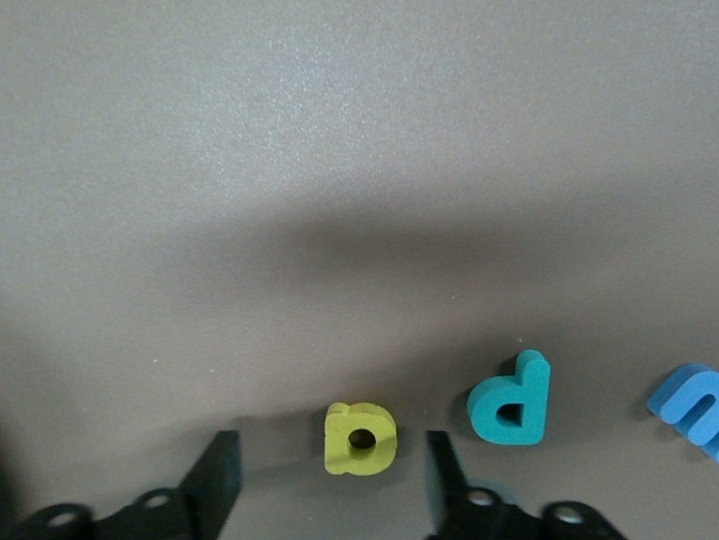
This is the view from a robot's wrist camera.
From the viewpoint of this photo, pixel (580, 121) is 14cm away.
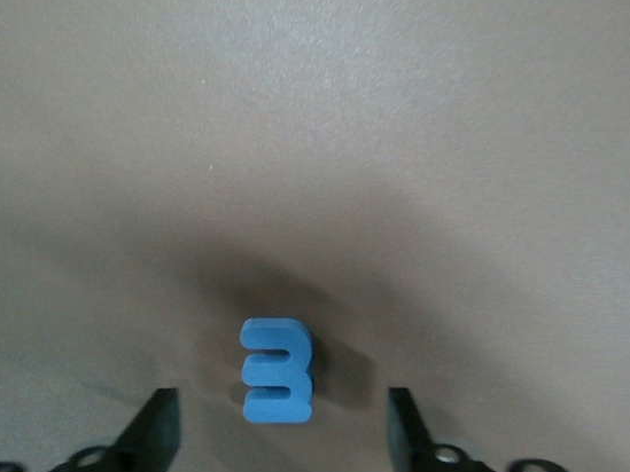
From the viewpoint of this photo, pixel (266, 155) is 14cm away.
